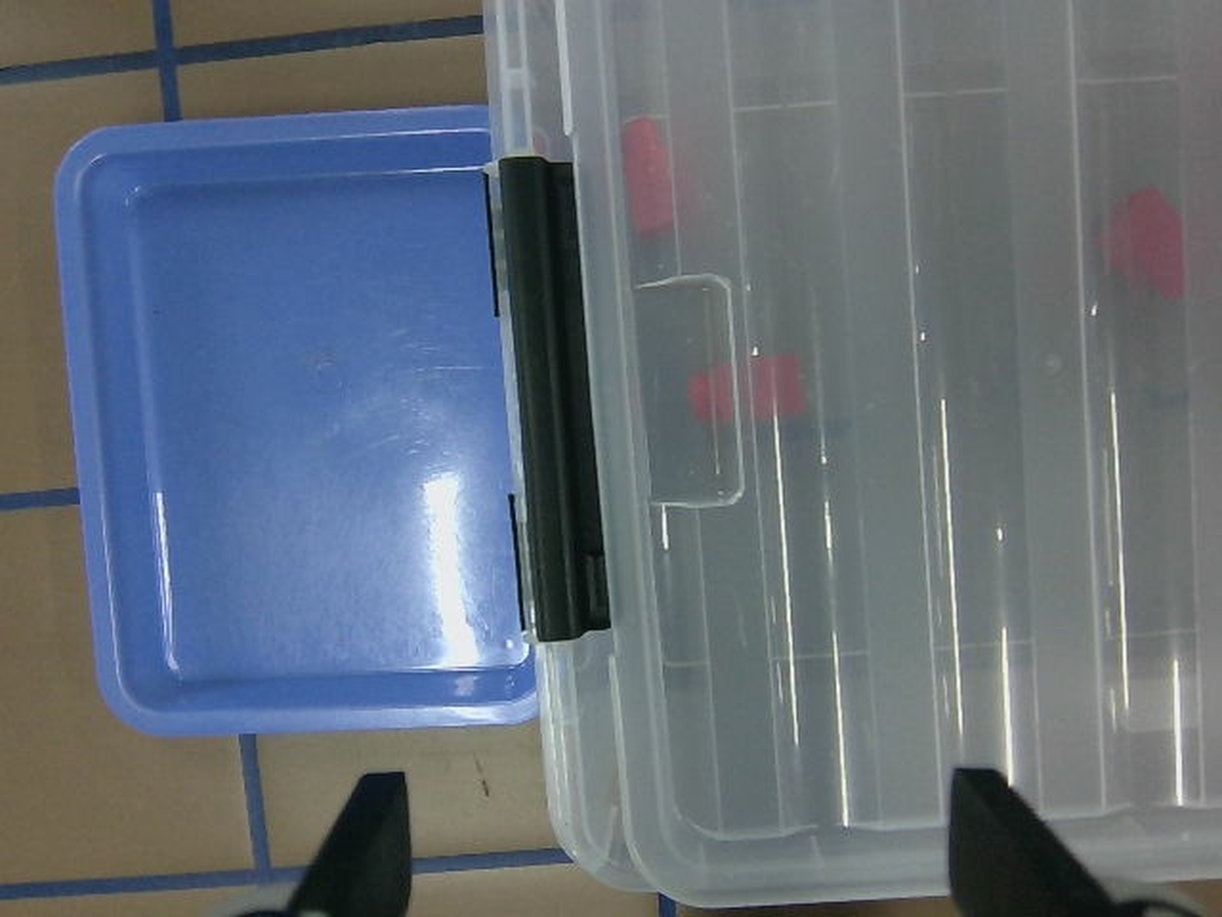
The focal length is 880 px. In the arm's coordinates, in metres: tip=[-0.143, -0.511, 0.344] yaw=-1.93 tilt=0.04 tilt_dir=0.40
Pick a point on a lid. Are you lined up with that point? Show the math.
Lid: at (287, 339)
Spot straight below the gripper: (656, 518)
Error right in the image ≈ -0.210 m
Error up in the image ≈ 0.103 m
Image right, in the arm's axes = (cos(yaw), sin(yaw)) = (cos(-1.93), sin(-1.93)) = (-0.352, -0.936)
Image up, in the arm's axes = (-sin(yaw), cos(yaw)) = (0.936, -0.352)
Move = error right × image right + error up × image up = -0.210 × (-0.352, -0.936) + 0.103 × (0.936, -0.352) = (0.170, 0.160) m
Target = tip + move = (-0.143, -0.511) + (0.170, 0.160) = (0.027, -0.351) m
Distance to move = √(0.170² + 0.160²) = 0.233 m
Lined up (within 0.02 m)? 0.233 ≥ 0.02, so no
